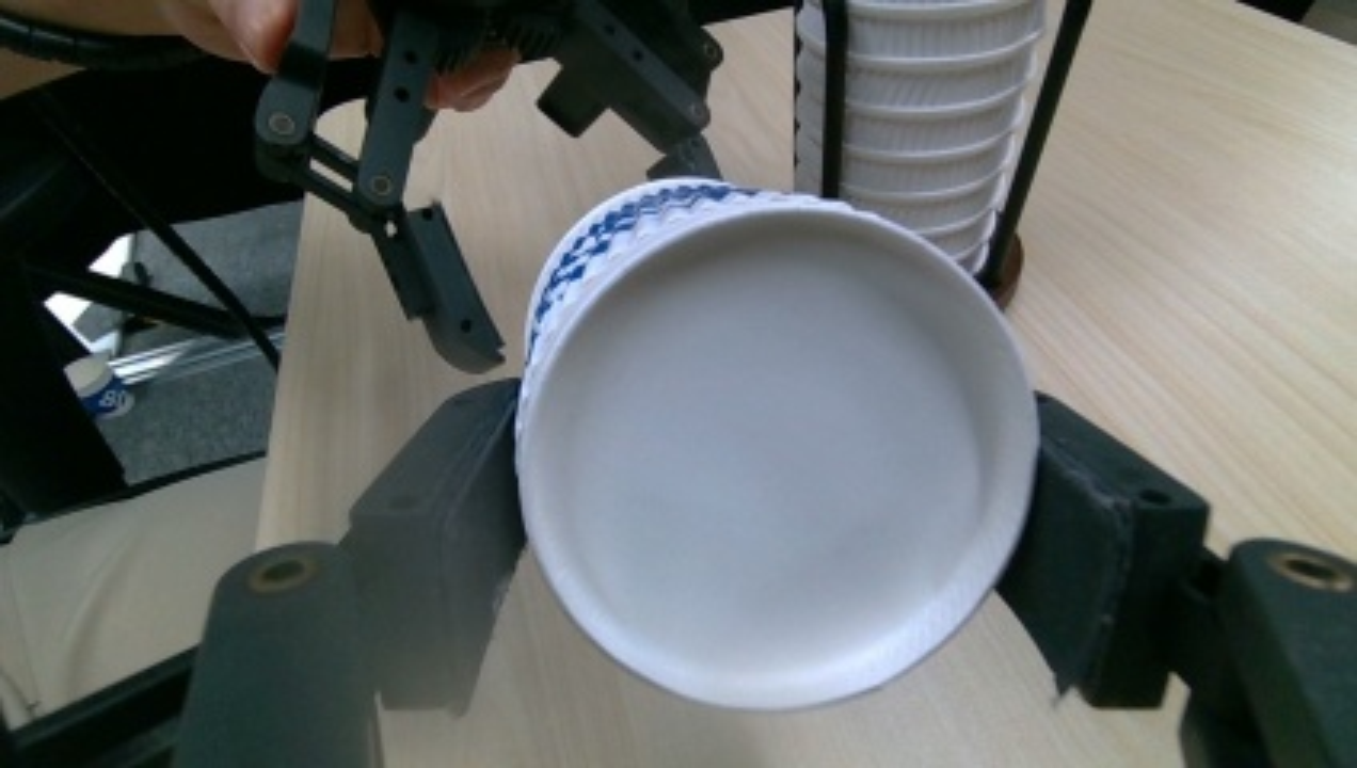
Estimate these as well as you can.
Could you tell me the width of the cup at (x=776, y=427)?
approx. 57 mm
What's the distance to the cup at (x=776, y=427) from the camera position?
approx. 77 mm
